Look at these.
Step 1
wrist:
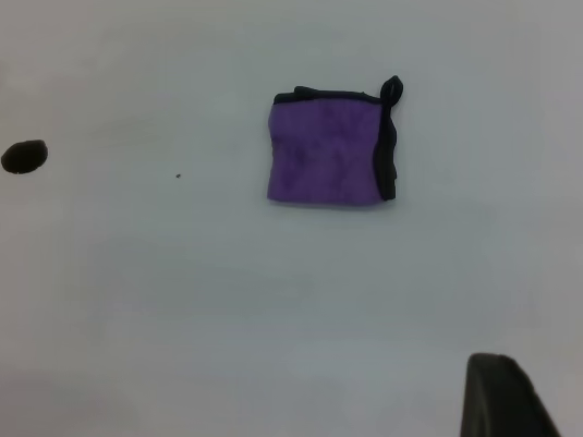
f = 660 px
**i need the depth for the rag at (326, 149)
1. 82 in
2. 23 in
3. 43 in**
2

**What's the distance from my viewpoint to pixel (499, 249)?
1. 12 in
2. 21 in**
2

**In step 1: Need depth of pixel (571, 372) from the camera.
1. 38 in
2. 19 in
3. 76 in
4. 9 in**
2

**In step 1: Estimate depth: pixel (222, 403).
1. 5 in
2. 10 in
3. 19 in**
3

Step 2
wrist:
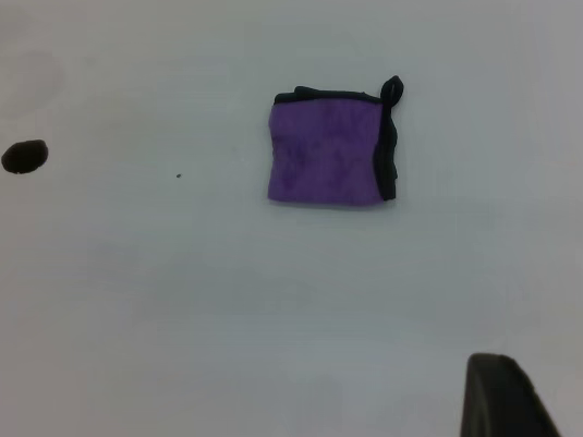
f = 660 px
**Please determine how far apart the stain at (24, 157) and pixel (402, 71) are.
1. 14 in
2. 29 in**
1

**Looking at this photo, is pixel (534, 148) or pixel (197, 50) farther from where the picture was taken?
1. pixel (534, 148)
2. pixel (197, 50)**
2

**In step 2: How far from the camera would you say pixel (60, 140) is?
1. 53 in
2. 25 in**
2

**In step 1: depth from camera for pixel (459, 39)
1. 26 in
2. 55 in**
1

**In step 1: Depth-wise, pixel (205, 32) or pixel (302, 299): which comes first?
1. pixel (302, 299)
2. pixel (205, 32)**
1

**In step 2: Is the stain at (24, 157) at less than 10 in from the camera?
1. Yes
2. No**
2

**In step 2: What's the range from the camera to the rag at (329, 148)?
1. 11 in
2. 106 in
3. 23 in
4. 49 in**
3

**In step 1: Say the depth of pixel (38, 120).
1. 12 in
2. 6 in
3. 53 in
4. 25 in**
4

